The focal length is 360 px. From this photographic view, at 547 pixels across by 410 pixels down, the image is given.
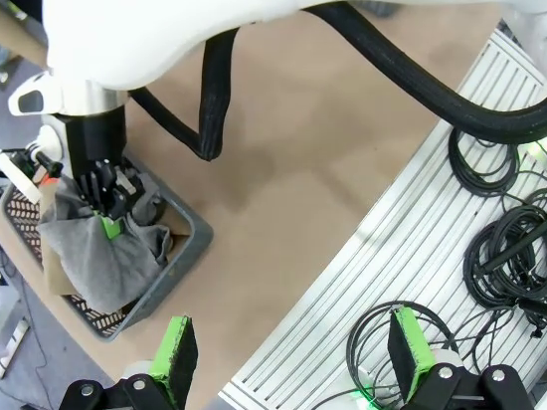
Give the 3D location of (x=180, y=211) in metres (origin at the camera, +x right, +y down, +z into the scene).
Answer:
(-0.116, 0.008, 0.441)

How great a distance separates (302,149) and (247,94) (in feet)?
0.439

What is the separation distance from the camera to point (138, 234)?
426 mm

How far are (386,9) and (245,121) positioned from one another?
1.039 ft

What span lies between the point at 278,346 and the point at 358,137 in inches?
16.49

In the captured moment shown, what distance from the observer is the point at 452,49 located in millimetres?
551

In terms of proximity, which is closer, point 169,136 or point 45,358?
point 169,136

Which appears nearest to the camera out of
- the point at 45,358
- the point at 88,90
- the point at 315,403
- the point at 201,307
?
the point at 88,90

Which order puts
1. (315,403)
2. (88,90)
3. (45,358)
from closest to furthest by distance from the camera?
(88,90) < (315,403) < (45,358)

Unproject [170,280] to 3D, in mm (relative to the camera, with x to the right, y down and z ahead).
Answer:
(-147, 107, 495)

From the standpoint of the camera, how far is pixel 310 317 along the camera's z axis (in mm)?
669

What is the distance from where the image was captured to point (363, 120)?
555 millimetres

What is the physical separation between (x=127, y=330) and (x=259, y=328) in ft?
0.759

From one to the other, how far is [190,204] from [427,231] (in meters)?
0.447

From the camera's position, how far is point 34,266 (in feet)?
1.945

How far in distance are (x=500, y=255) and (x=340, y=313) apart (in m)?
0.333

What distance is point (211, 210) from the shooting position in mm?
568

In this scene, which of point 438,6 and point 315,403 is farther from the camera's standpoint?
point 315,403

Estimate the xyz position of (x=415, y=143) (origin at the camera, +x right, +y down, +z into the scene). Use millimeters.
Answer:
(226, -98, 542)

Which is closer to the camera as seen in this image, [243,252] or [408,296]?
[243,252]

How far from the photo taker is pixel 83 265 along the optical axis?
0.394 m

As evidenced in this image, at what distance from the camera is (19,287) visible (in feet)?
5.033

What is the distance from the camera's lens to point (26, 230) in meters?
0.494
